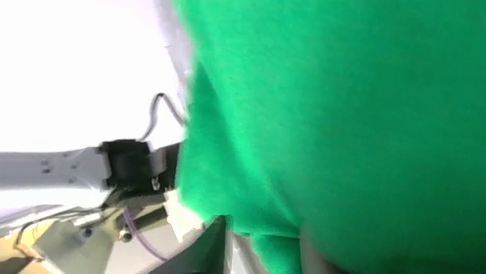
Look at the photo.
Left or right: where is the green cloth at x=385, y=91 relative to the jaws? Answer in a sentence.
With respect to the fingers, the green cloth at x=385, y=91 is located on the right.
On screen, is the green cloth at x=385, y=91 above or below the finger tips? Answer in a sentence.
The green cloth at x=385, y=91 appears above the finger tips in the picture.
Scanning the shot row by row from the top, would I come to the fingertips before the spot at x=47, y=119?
No.
